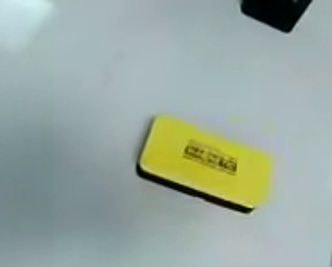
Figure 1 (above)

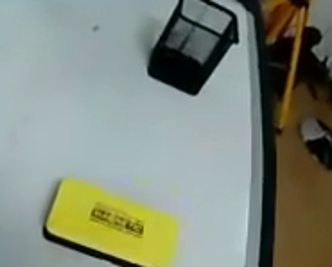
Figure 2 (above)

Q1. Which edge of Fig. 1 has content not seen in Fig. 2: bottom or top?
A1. bottom

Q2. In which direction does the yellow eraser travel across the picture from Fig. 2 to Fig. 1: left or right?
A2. right

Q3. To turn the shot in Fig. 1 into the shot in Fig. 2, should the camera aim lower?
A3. no

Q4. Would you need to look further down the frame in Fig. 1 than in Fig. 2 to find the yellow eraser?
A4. no

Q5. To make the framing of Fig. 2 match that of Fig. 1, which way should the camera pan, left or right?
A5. left

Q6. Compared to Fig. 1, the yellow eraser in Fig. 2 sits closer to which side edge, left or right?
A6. left

